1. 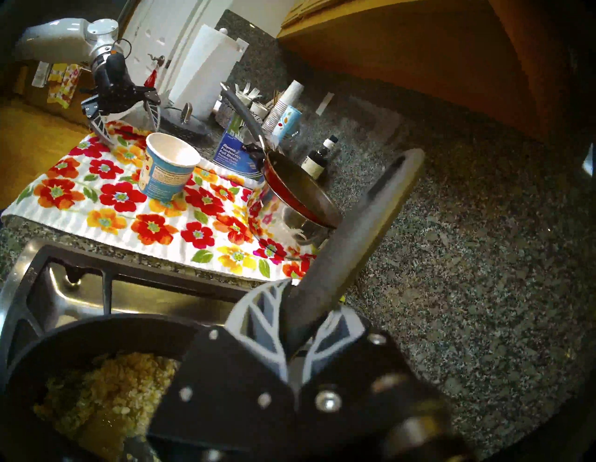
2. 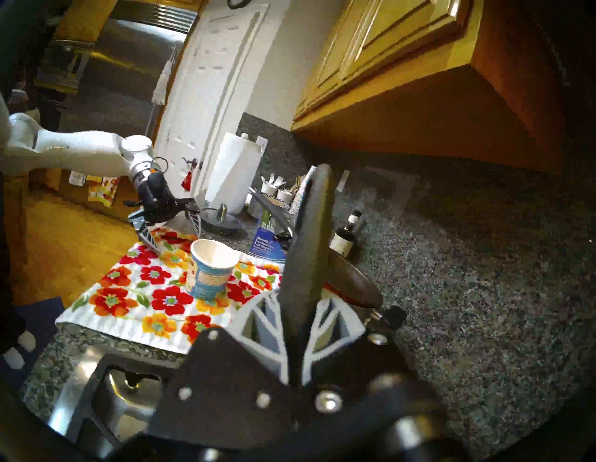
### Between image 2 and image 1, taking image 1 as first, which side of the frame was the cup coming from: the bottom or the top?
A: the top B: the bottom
A

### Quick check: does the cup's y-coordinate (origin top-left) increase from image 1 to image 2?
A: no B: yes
B

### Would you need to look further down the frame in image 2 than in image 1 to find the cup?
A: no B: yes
B

